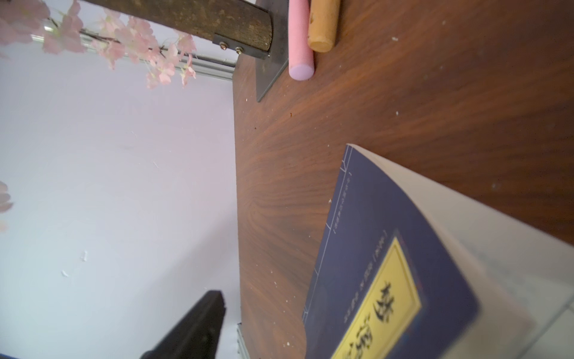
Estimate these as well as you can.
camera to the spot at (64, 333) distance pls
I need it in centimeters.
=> 44.0 centimeters
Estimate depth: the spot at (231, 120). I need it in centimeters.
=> 63.8 centimeters
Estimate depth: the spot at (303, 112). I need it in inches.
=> 8.9 inches
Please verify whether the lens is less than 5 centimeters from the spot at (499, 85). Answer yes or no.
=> no
